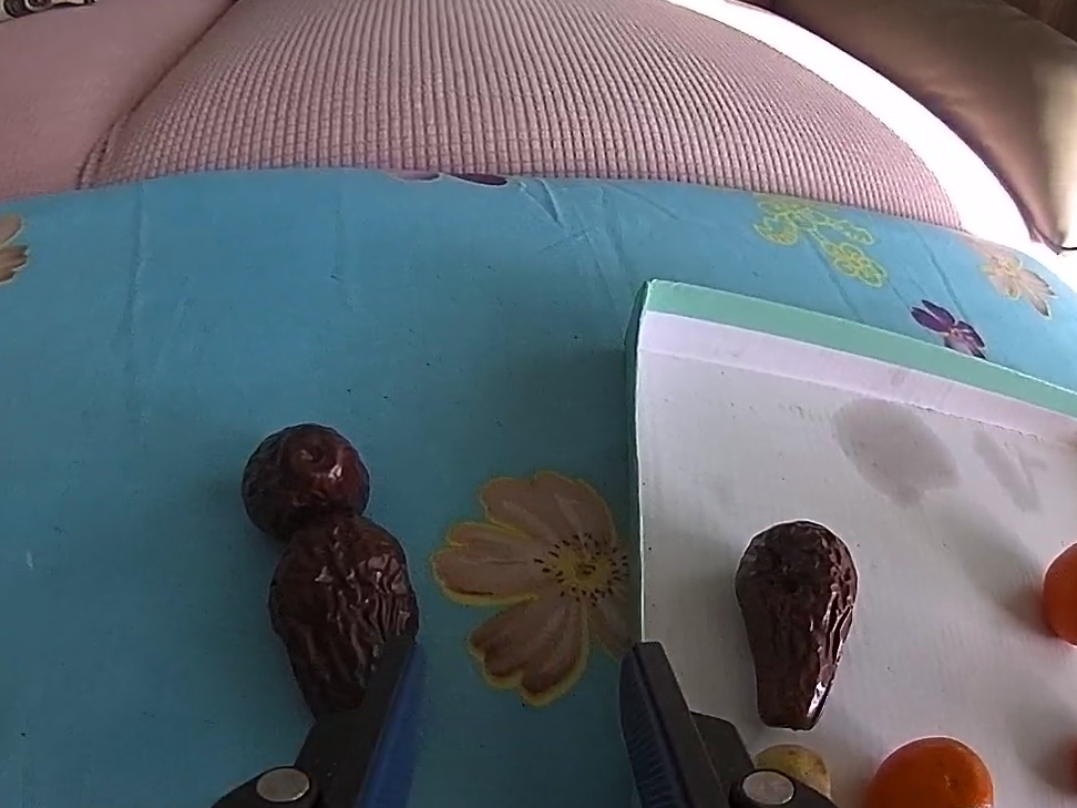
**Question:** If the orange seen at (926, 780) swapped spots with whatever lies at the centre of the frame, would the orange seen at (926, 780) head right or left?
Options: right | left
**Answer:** left

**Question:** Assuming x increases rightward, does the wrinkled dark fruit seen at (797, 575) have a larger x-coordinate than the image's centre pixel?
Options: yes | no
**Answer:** yes

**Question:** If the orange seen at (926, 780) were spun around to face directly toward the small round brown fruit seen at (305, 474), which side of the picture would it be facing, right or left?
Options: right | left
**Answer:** left

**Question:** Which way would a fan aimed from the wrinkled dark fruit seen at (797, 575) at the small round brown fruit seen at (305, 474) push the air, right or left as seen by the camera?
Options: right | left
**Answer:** left

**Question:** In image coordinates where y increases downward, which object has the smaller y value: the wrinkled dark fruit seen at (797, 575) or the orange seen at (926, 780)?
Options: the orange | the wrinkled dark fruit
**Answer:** the wrinkled dark fruit

